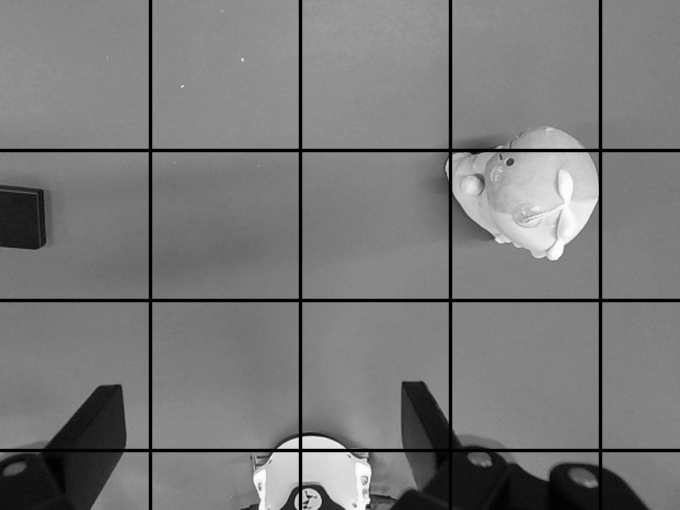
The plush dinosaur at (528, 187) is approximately 6 inches in width.
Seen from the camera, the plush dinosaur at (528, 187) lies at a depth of 17 inches.
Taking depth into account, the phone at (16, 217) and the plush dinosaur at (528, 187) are 25 inches apart.
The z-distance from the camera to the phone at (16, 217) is 25 inches.
